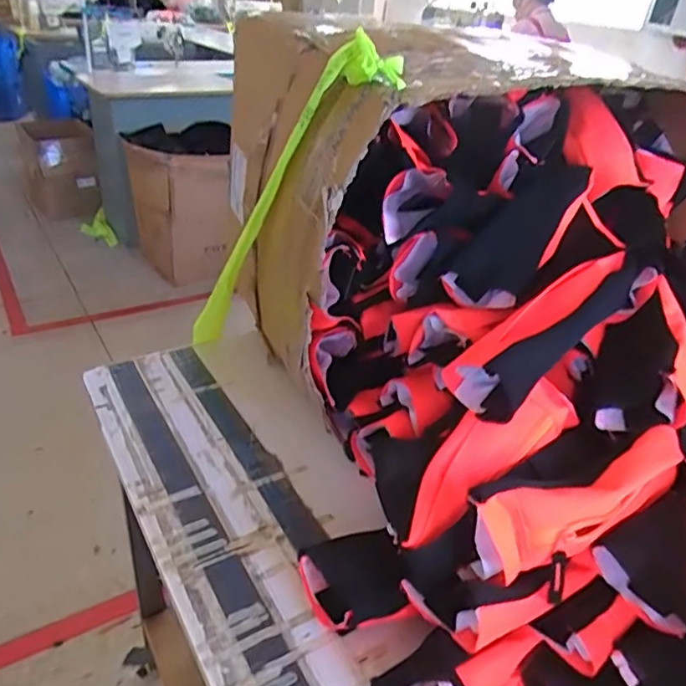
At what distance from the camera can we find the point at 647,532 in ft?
1.704

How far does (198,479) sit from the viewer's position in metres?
0.686

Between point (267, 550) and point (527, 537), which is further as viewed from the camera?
point (267, 550)

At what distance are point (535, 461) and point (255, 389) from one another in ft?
1.464

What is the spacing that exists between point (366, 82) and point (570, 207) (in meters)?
0.291

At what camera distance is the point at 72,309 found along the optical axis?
7.465ft

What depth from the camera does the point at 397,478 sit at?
56.8 cm

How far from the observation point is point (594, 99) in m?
0.829

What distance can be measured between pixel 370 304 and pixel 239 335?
1.009 feet

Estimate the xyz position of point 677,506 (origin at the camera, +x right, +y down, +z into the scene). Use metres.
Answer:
(0.295, 0.145, 0.524)

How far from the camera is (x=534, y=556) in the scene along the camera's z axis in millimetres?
473

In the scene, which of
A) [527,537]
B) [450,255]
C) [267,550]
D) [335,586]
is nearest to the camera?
[527,537]

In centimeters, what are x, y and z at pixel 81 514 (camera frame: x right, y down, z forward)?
(-68.1, 44.5, 149.1)

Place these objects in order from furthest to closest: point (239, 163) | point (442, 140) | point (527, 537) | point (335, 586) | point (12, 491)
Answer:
1. point (12, 491)
2. point (239, 163)
3. point (442, 140)
4. point (335, 586)
5. point (527, 537)

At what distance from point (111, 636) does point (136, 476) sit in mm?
798

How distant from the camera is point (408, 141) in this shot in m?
0.717

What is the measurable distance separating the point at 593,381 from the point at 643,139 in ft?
1.486

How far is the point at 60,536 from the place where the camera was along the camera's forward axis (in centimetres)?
147.0

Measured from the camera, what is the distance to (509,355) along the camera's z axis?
52.4 cm

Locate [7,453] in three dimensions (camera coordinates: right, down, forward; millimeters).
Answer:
(-1008, 333, 1717)

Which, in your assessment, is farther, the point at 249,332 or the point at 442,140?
the point at 249,332

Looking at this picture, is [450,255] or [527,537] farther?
[450,255]

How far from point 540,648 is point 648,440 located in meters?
0.203
